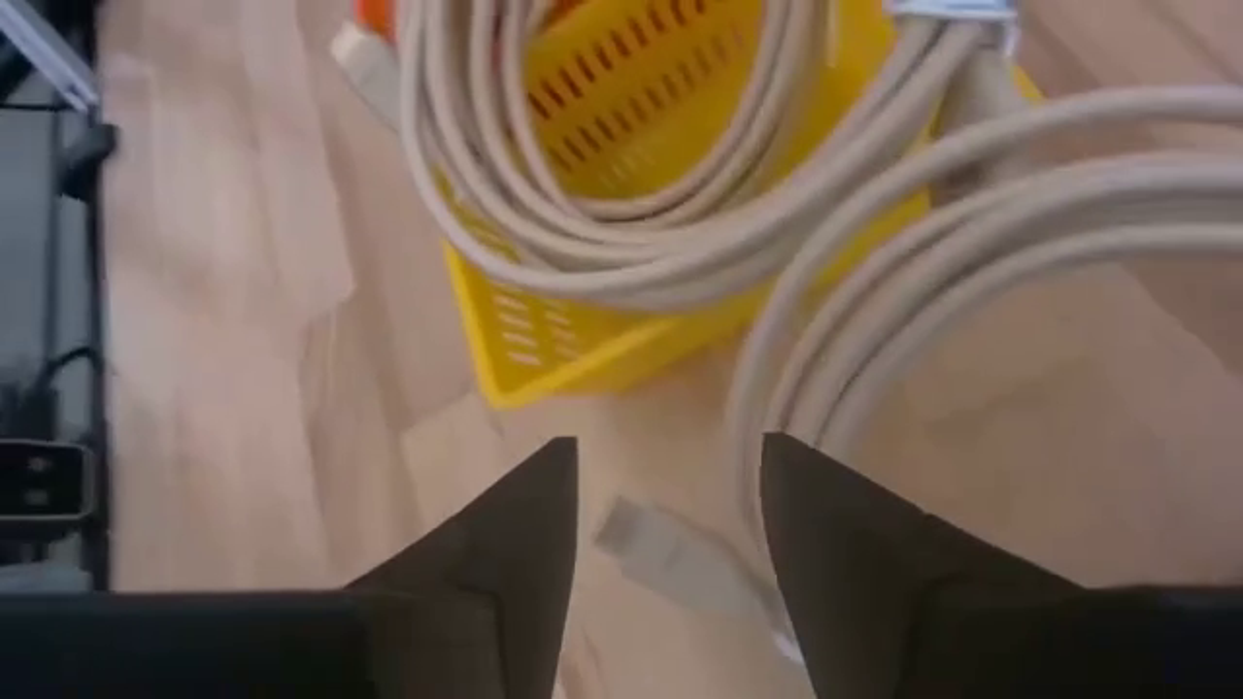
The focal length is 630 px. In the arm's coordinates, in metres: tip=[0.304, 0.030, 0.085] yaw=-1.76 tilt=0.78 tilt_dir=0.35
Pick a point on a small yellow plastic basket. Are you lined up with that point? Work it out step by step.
Small yellow plastic basket: at (641, 61)
Going straight down, the gripper lands at: (793, 498)
Gap right in the image ≈ -0.029 m
Gap up in the image ≈ 0.138 m
Image right, in the arm's axes = (cos(yaw), sin(yaw)) = (cos(-1.76), sin(-1.76)) = (-0.188, -0.982)
Image up, in the arm's axes = (-sin(yaw), cos(yaw)) = (0.982, -0.188)
Move = gap right · image right + gap up · image up = -0.029 · (-0.188, -0.982) + 0.138 · (0.982, -0.188) = (0.141, 0.003) m
New position = tip + move = (0.304, 0.030) + (0.141, 0.003) = (0.445, 0.033) m
Length of the move = √(0.141² + 0.003²) = 0.141 m
Lined up (within 0.02 m)? 0.141 ≥ 0.02, so no
